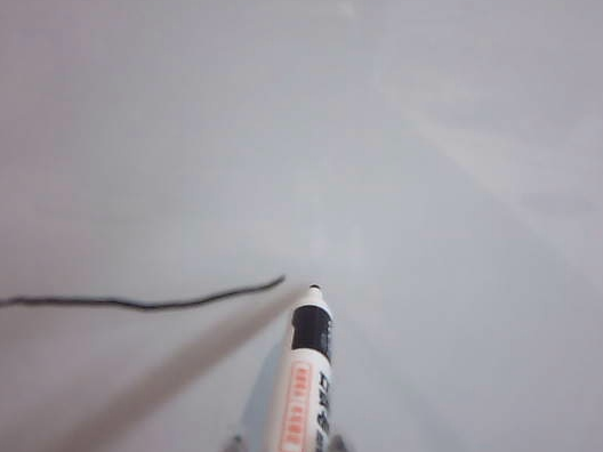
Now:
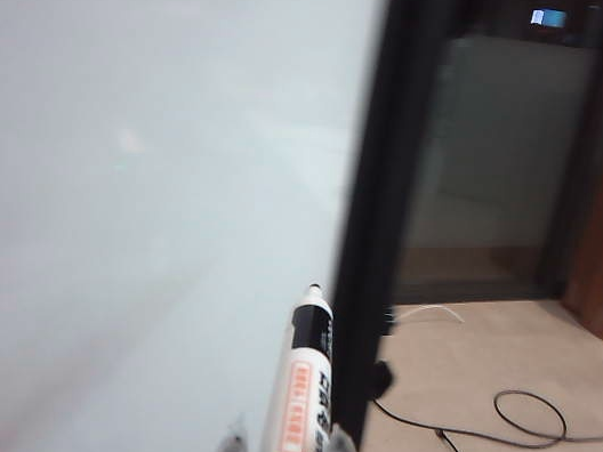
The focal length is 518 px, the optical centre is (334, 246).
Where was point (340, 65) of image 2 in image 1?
out of view
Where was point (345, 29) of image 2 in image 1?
out of view
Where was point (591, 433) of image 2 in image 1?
out of view
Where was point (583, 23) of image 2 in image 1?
out of view
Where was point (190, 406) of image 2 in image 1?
out of view
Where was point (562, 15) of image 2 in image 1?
out of view
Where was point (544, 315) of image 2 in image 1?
out of view
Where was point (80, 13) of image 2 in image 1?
out of view
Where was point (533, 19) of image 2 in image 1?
out of view
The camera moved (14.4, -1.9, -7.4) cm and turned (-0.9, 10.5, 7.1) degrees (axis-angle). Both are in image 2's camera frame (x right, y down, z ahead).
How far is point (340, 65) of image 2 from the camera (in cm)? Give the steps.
In image 1: out of view, so can't triangulate
Depth ≈ 27.0 cm
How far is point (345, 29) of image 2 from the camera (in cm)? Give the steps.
In image 1: out of view, so can't triangulate
Depth ≈ 26.5 cm
